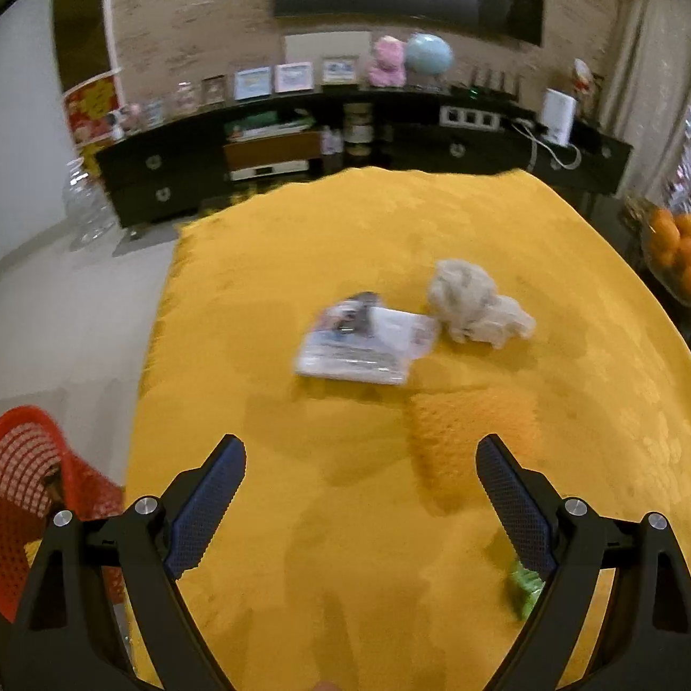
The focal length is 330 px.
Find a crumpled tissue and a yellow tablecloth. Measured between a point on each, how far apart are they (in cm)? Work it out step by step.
Crumpled tissue: pixel (471, 309), depth: about 22.1 cm
Yellow tablecloth: pixel (359, 255), depth: about 30.4 cm
Gap in the image plane: about 10.0 cm
Depth gap = 30.4 - 22.1 = 8.3 cm
Total distance = sqrt(gap in the image plane^2 + depth gap^2) = sqrt(10.0^2 + 8.3^2) = 13.0 cm
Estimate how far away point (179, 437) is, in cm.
19.1
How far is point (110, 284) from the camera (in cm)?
90.7
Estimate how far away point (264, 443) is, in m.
0.191
